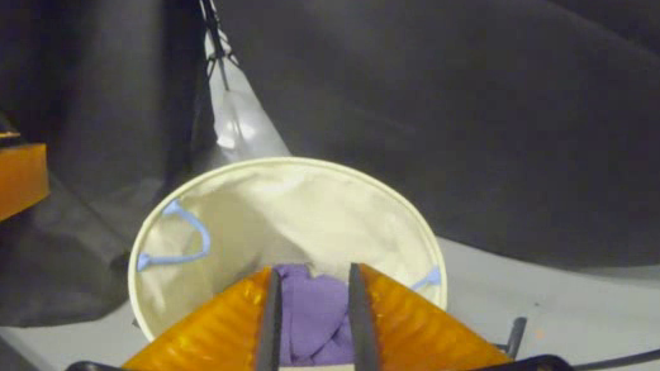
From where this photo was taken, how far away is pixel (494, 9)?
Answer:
0.426 m
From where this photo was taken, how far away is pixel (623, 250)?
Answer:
0.622 m
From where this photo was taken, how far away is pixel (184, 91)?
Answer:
0.709 m
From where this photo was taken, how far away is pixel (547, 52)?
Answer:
0.435 m
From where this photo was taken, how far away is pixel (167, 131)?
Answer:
0.726 m
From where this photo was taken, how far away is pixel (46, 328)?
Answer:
0.781 m
